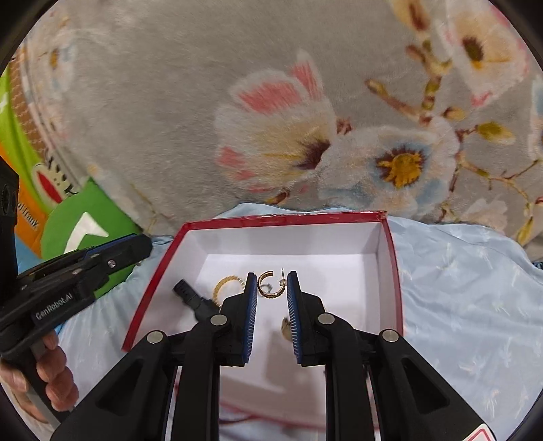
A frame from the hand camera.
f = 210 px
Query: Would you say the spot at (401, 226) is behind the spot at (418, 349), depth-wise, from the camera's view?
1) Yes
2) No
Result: 1) Yes
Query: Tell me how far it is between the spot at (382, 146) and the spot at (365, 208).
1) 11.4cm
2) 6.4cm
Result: 1) 11.4cm
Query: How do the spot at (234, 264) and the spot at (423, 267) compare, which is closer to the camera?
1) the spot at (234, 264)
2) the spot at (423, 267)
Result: 2) the spot at (423, 267)
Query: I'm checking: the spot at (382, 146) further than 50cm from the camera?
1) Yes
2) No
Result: 2) No
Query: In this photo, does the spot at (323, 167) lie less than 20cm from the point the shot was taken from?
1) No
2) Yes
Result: 1) No
